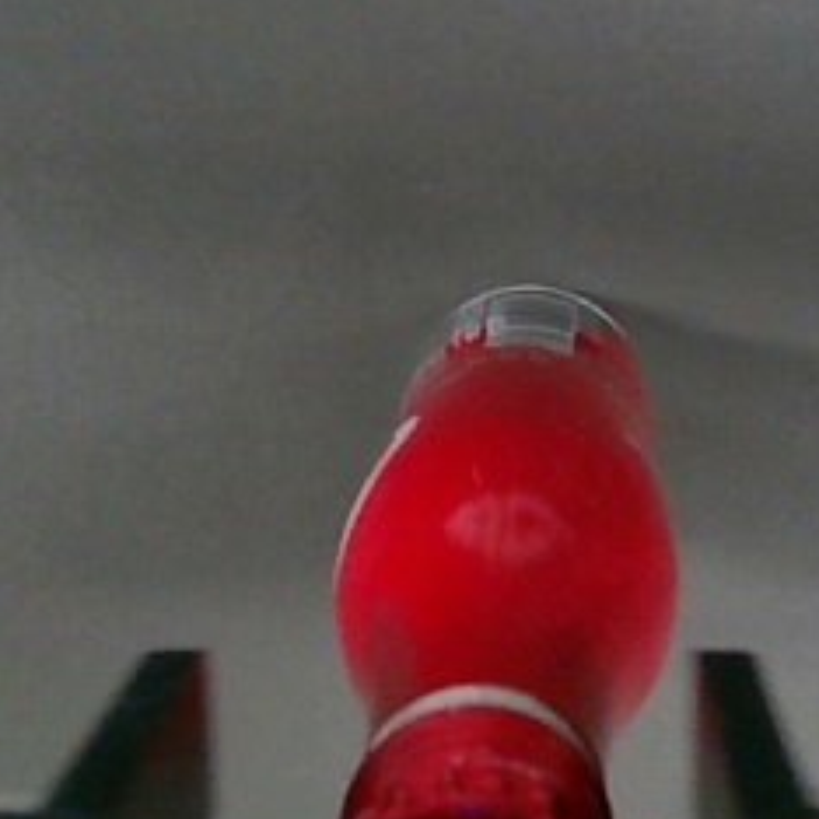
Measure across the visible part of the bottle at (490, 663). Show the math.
Physical size ≈ 4.1 cm
Opposite edges: (344, 663), (663, 663)
Size in the image = 663 − 344 = 319 px
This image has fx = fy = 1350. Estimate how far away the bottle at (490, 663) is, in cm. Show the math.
Depth = focal length × physical size / size in the image = 1350 × 4.1 / 319 = 17.4 cm
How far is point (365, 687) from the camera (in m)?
0.16
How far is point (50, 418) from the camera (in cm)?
31.0
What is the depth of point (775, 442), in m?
0.30
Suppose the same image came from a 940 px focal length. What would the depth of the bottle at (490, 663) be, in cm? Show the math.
Depth = focal length × physical size / size in the image = 940 × 4.1 / 319 = 12.1 cm
